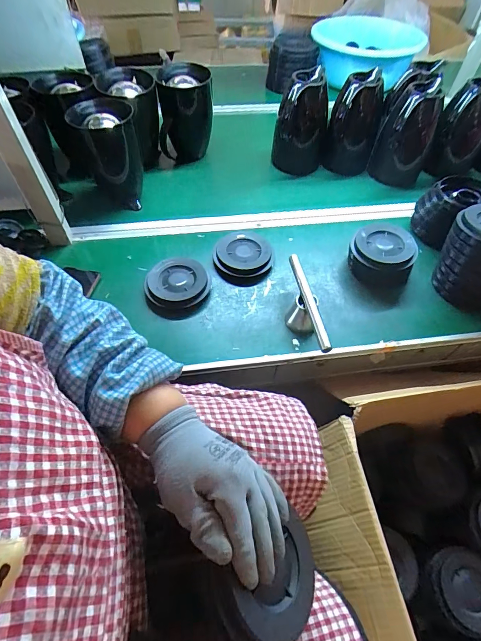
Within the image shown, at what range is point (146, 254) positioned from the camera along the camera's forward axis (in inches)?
28.04

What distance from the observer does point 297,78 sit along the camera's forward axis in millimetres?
795

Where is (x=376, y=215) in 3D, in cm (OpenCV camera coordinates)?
(31.4, -24.2, 79.2)

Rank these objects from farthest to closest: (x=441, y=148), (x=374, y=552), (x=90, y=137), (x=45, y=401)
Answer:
(x=441, y=148)
(x=90, y=137)
(x=374, y=552)
(x=45, y=401)

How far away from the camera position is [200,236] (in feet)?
2.42

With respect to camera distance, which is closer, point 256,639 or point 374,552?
point 256,639

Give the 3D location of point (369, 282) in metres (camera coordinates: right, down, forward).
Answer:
(0.257, -0.076, 0.684)

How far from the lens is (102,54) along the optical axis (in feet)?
3.17

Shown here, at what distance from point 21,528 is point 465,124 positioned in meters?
1.10

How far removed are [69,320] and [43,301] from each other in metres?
0.03

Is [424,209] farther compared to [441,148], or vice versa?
[441,148]

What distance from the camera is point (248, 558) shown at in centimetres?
26.5

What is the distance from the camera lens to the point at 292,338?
60.7 centimetres

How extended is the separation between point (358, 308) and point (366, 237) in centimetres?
14.5

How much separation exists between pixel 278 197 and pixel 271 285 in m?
0.32

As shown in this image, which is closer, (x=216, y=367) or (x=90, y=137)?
(x=216, y=367)

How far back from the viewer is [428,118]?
80.9 centimetres

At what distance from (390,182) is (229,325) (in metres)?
0.65

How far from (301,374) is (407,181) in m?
0.62

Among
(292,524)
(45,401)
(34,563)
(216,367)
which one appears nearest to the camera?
(34,563)

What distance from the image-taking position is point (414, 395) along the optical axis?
583 mm

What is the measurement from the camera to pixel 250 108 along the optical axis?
3.613 feet

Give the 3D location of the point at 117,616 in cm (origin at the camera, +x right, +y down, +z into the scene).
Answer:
(-8.7, 20.9, 24.3)
